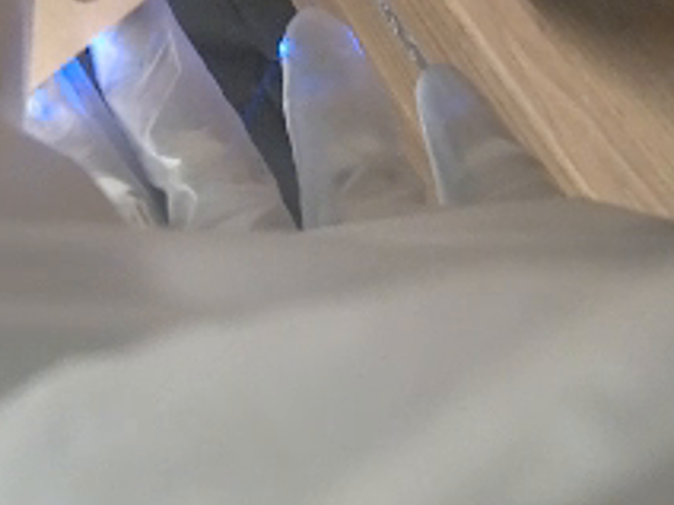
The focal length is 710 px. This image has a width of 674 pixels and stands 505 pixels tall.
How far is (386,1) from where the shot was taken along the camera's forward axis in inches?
13.24

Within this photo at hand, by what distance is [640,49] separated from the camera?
0.547 feet

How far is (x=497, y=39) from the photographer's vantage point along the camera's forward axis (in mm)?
240

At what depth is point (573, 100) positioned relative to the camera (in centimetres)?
21.2
